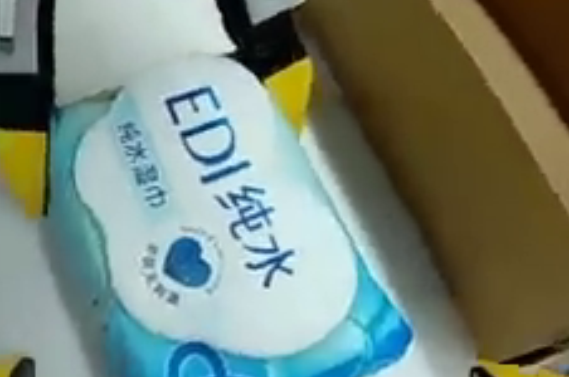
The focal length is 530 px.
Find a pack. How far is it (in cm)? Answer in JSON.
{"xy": [222, 275], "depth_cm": 15.1}
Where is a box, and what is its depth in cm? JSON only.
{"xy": [524, 99], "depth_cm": 29.0}
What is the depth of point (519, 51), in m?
0.311
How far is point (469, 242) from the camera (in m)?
0.199
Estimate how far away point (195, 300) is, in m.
0.147
